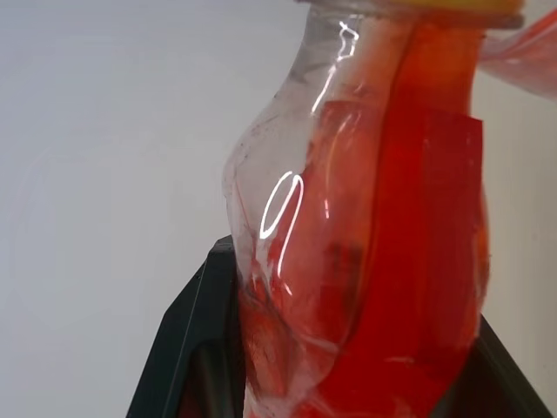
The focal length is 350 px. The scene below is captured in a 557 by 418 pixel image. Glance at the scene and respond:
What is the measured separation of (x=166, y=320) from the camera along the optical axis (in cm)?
6.4

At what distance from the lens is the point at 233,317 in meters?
0.067

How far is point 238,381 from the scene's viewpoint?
0.068m

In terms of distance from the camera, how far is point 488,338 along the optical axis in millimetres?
70

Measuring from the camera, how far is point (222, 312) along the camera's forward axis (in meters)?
0.064

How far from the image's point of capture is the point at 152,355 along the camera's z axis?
0.197ft

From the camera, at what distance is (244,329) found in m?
0.071
